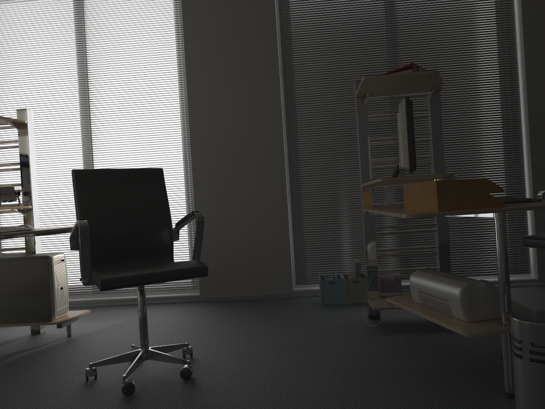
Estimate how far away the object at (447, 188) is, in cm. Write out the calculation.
Edge pixels: (404, 191), (500, 186)
Physical size ≈ 39.2 cm
Apparent size = √((500 - 404)² + (191 - 186)²) = 96 px
Focal length ≈ 470 px
Distance = focal length · physical size / apparent size = 470 · 39.2 / 96 = 191.9 cm
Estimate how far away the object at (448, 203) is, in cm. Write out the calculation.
Edge pixels: (404, 206), (502, 201)
Physical size ≈ 39.7 cm
Apparent size = √((502 - 404)² + (206 - 201)²) = 98 px
Distance = focal length · physical size / apparent size = 470 · 39.7 / 98 = 190.4 cm
